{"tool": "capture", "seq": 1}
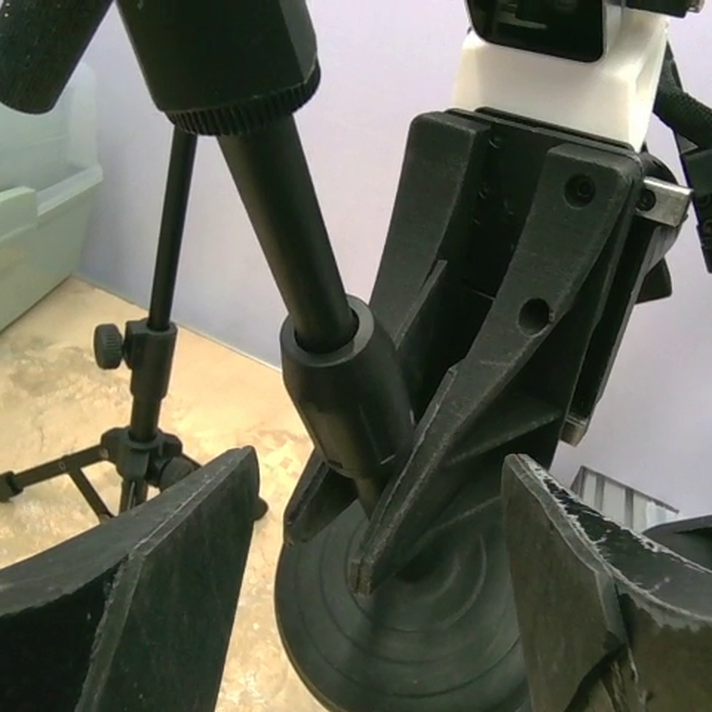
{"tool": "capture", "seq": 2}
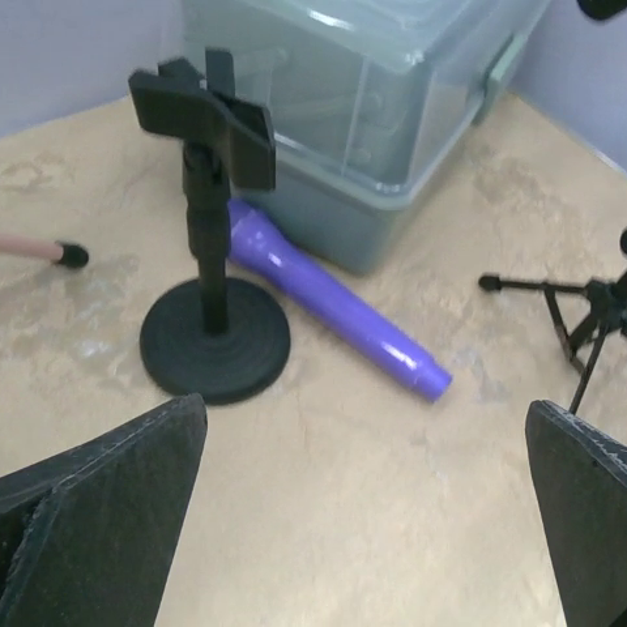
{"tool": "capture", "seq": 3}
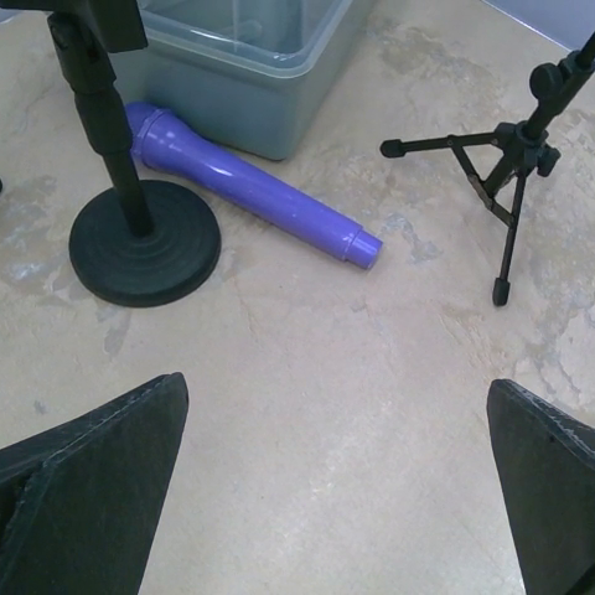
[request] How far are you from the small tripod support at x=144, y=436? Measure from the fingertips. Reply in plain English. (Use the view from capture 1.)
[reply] 23.0 cm from the fingertips.
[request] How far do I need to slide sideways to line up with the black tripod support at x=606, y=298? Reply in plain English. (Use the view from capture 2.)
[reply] For the black tripod support at x=606, y=298: 16.8 cm to the right.
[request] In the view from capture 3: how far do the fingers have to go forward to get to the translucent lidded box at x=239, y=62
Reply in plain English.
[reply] Looks like 28.5 cm.
